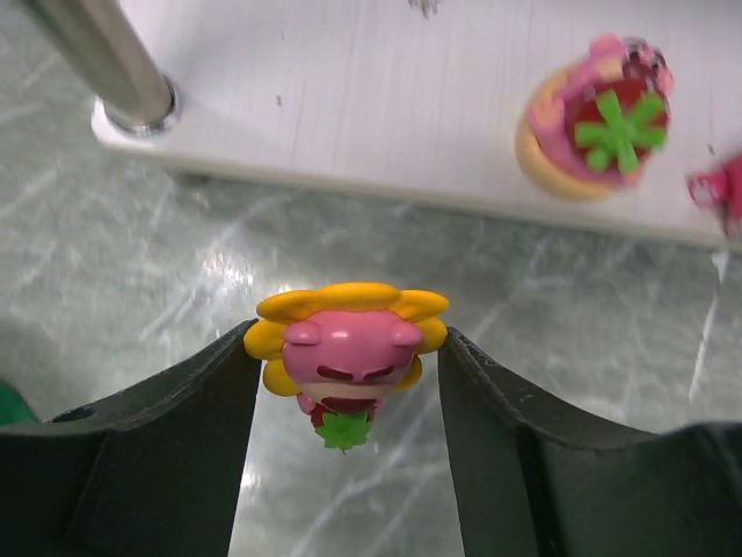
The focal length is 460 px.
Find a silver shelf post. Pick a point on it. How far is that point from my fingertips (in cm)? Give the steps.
Where the fingertips would meet: at (351, 335), depth ≈ 14.9 cm
Silver shelf post: at (91, 31), depth ≈ 13.3 cm
Forward = object depth − fingertip depth = 13.3 − 14.9 = -1.6 cm
Right of the fingertips ≈ -7.6 cm
Down from the fingertips ≈ -9.1 cm
Distance = √(forward² + right² + down²) = √((-1.6)² + (-7.6)² + (-9.1)²) = 12.0 cm
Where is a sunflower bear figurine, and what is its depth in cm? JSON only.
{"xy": [341, 345], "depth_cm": 11.2}
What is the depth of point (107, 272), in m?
0.24
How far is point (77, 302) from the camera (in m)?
0.23
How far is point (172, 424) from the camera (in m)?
0.08
